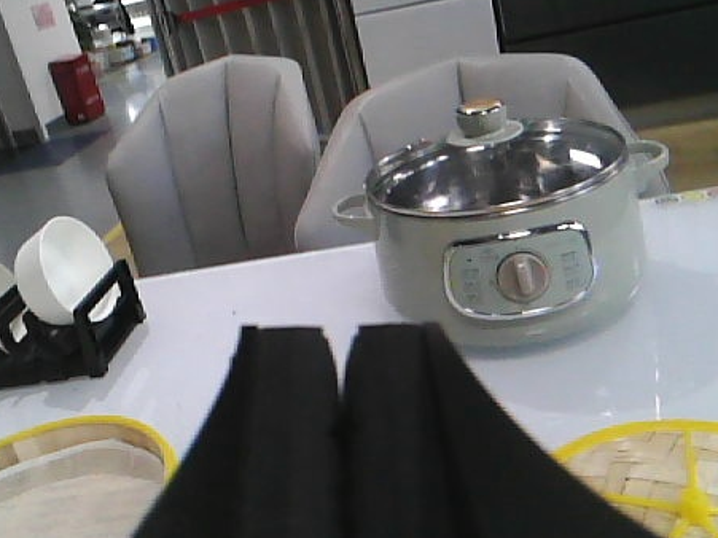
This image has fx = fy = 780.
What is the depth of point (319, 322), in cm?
80.3
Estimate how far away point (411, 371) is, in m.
0.100
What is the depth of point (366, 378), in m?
0.100
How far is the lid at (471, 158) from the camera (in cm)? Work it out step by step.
Real span ≈ 22.8 cm
Opposite edges: (384, 158), (626, 158)
Apparent span = 626 - 384 = 242 px
Distance = focal length × real span / apparent span = 780 × 22.8 / 242 = 73.5 cm
